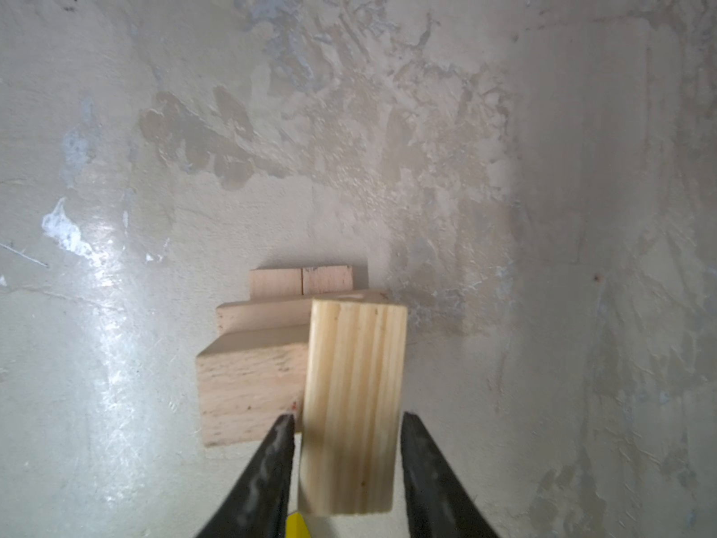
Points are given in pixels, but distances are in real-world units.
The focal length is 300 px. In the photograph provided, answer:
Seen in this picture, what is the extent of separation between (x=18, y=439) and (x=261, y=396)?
14.1 centimetres

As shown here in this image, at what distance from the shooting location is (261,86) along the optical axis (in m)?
0.154

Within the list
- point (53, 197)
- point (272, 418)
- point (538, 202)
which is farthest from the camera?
point (538, 202)

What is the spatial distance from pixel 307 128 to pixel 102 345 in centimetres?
14.4

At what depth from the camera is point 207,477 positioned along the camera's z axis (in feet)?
0.505

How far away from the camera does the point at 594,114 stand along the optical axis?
0.614 ft

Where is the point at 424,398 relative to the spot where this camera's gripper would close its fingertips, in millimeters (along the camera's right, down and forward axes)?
(41, 19, 77)

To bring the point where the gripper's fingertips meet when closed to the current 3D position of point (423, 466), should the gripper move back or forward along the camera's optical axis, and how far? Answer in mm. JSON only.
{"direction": "back", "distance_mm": 20}

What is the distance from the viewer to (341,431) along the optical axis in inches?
3.39

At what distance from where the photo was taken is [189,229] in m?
0.150

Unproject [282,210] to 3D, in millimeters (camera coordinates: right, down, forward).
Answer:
(-40, -28, 157)

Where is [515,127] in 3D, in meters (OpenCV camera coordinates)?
(0.091, -0.077, 0.179)

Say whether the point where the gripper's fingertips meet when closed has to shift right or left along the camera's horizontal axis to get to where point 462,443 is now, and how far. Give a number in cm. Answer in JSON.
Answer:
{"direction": "right", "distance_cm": 6.3}

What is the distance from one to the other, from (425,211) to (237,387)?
4.89 inches

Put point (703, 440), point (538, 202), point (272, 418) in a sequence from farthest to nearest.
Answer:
point (703, 440), point (538, 202), point (272, 418)

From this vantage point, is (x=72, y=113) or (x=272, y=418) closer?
(x=272, y=418)

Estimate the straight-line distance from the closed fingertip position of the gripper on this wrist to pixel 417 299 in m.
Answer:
0.090

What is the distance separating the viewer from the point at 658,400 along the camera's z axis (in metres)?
0.199

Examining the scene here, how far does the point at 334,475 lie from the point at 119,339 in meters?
0.127

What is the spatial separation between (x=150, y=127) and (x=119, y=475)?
0.161 meters

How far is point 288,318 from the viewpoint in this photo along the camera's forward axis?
0.426ft

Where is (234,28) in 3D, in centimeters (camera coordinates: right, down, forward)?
(-6.4, -11.5, 15.1)

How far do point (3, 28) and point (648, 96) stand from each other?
35.1cm

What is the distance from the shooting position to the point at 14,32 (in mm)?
135

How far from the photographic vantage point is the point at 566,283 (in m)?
0.186

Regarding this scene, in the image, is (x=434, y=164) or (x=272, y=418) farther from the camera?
(x=434, y=164)
